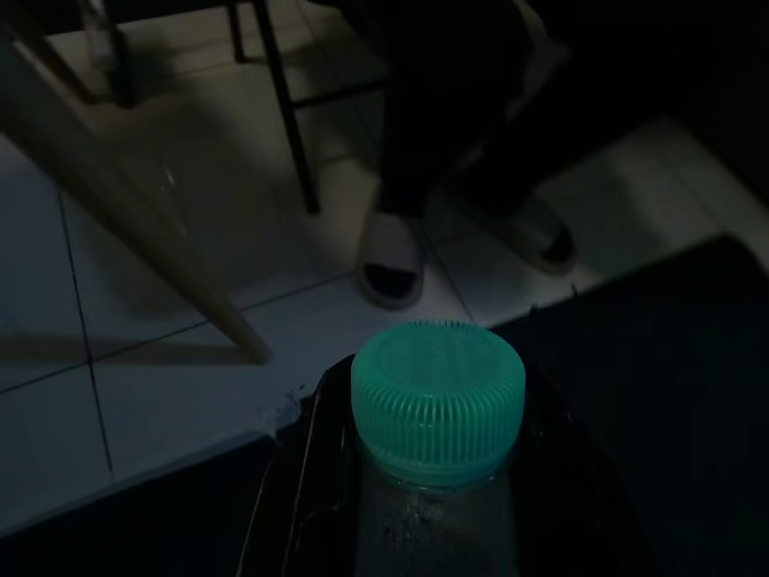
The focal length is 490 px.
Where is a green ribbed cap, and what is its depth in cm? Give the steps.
Location: (439, 387)
Edges: (352, 403), (523, 403)
Apparent size = 523 - 352 = 171 px
Actual size: about 2.5 cm
Distance from the camera = focal length * actual size / apparent size = 490 * 2.5 / 171 = 7.2 cm
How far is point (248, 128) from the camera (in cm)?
83.6
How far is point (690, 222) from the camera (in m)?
0.84
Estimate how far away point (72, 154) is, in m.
0.30
